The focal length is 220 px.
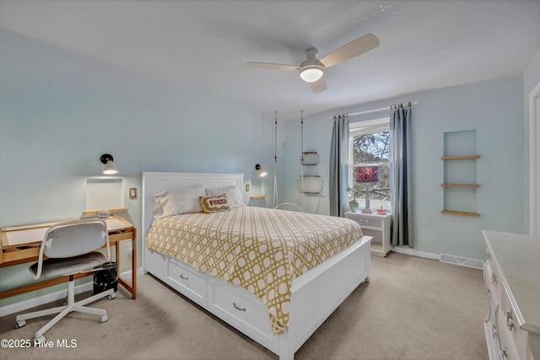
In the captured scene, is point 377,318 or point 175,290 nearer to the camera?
point 377,318

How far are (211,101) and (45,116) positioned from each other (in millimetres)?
2050

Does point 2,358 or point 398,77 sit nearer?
point 2,358

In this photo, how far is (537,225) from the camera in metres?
2.41

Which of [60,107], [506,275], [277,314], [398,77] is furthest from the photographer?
[398,77]

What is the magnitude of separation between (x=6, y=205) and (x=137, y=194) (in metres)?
1.08

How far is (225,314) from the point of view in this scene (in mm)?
1868

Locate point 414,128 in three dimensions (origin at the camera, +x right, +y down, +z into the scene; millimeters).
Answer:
(2324, -826, 3584)

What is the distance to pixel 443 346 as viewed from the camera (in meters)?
1.68

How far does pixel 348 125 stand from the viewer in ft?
13.9

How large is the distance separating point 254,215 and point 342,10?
219cm

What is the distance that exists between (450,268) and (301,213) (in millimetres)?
2240

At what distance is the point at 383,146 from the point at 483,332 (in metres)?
2.94

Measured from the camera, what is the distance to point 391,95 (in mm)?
3641

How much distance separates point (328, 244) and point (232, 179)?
2.34 metres

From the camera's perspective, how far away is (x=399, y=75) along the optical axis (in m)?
2.88

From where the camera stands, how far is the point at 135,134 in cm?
282

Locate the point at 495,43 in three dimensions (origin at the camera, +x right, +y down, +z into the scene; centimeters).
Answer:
(222, -135, 220)

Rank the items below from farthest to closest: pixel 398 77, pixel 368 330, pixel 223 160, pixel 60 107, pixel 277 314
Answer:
pixel 223 160 > pixel 398 77 > pixel 60 107 > pixel 368 330 > pixel 277 314

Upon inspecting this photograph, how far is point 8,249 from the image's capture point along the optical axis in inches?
62.3

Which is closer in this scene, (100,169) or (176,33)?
(176,33)

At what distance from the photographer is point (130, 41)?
2201mm

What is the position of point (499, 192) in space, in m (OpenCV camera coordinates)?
(3.05, 0.17, 2.96)
